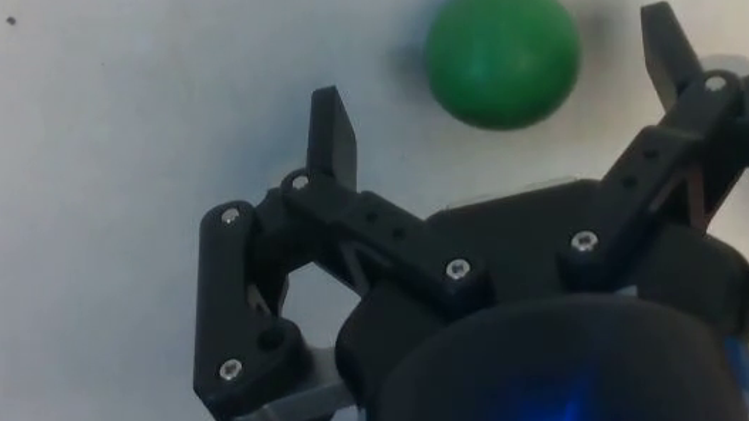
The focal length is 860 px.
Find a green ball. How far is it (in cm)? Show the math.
Position in the image: (502, 49)
Edge pixels: (425, 54), (579, 54)
Span in pixels = 579 - 425 = 154 px
Real span ~ 4.2 cm
Distance from the camera = focal length * real span / span in pixels = 860 * 4.2 / 154 = 23.5 cm
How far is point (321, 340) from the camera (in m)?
0.36
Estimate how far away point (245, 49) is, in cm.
27.3
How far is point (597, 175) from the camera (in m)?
0.30
